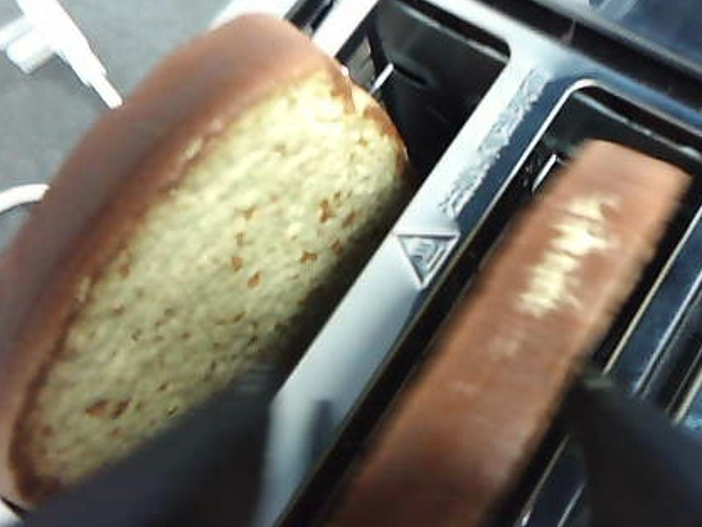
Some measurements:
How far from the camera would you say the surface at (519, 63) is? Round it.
7 inches
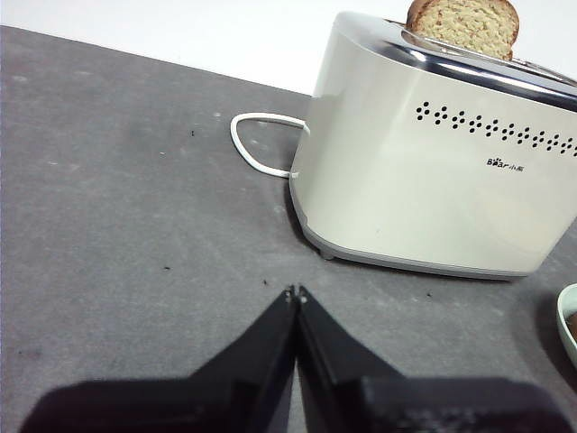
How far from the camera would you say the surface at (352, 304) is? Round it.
13 inches
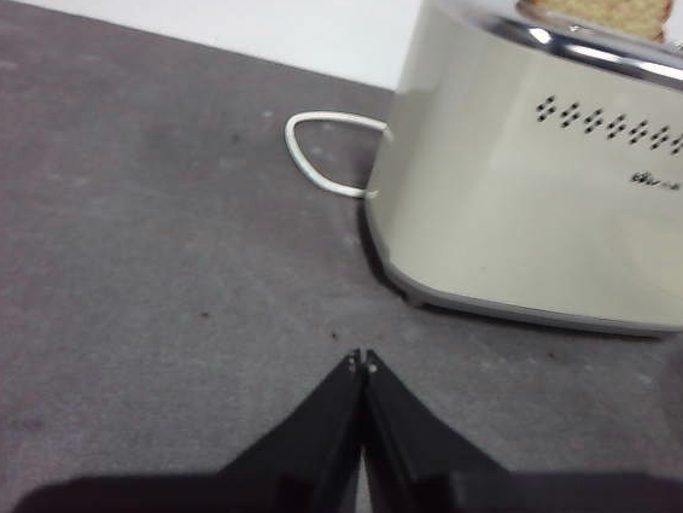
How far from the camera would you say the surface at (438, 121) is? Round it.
12 inches
